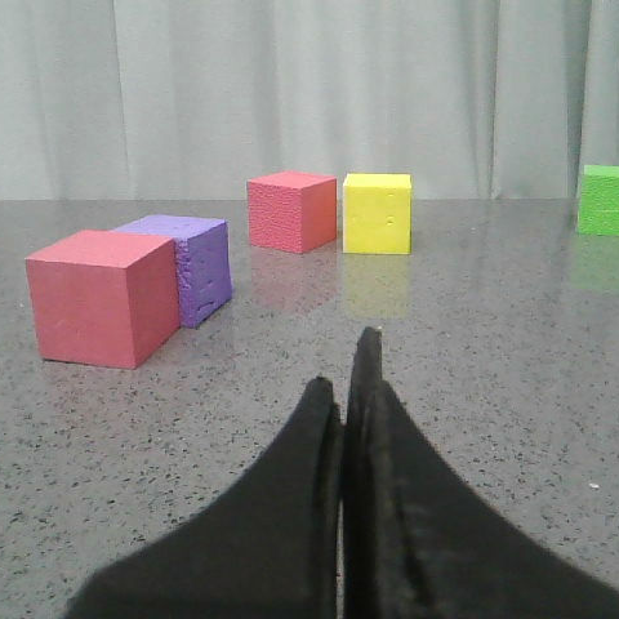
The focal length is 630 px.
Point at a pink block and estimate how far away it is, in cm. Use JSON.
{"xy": [103, 286], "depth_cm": 34.3}
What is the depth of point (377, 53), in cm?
73.5
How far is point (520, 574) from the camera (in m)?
0.06
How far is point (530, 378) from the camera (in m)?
0.35
